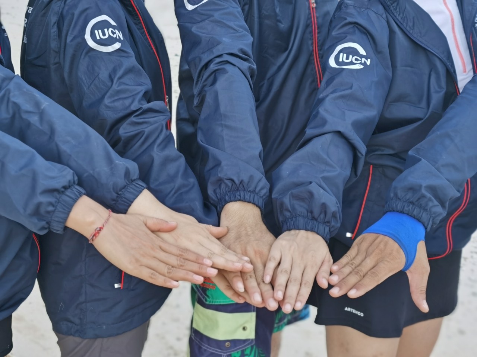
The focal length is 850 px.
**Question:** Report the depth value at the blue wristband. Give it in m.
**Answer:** roughly 1.29 m

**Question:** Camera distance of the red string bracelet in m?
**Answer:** roughly 1.22 m

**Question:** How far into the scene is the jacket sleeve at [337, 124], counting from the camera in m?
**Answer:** roughly 1.36 m

